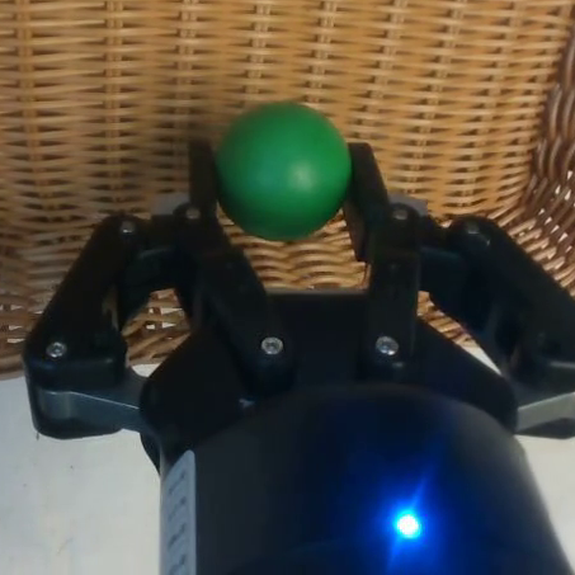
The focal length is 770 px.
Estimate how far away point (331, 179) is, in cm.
20.0
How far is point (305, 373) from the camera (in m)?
0.14
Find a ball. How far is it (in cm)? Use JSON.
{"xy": [281, 156], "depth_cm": 19.7}
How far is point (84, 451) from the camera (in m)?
0.39
